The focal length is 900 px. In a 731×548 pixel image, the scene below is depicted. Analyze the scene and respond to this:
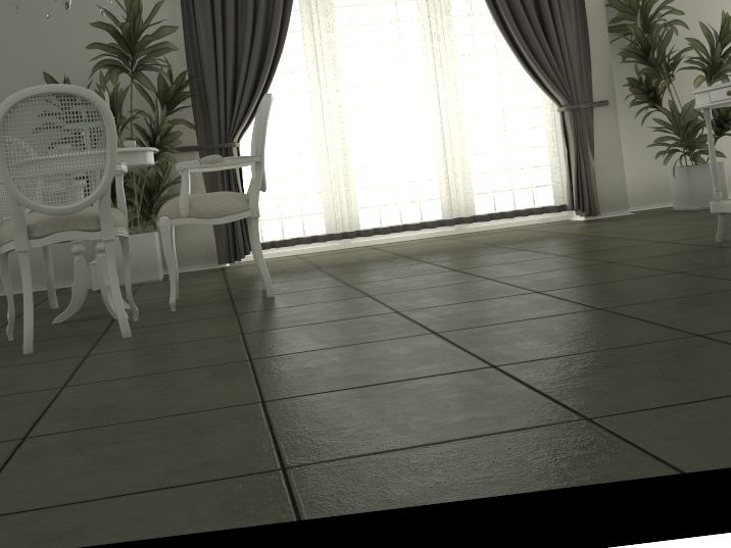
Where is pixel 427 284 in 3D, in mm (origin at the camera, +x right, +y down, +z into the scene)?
(299, 47, 4408)

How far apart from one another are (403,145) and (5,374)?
14.7 ft

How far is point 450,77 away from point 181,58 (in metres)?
2.17

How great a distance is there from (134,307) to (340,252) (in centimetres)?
306

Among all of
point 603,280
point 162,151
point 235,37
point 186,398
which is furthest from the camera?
point 235,37

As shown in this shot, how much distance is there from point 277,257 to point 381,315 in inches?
155

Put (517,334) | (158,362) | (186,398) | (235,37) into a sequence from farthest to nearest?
1. (235,37)
2. (158,362)
3. (517,334)
4. (186,398)

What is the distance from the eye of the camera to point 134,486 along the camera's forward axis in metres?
1.75

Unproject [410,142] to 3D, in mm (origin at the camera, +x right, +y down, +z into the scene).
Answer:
(364, -1052, 7164)

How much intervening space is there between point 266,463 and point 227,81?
5302 mm

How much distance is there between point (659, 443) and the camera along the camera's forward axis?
1660mm

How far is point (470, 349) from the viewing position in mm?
2695

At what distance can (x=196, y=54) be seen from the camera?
22.1ft

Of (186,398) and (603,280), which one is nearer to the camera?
(186,398)

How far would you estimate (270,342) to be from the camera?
323 centimetres

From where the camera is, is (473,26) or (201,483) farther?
(473,26)

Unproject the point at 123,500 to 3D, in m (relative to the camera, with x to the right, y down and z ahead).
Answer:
(-0.44, 0.41, 1.67)

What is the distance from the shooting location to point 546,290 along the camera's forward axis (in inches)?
147

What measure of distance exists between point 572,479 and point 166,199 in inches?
218

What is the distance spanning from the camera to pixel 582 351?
2492 mm

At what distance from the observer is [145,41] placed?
20.3 feet

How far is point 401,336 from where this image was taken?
3.05 metres

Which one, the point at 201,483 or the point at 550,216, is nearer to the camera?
the point at 201,483
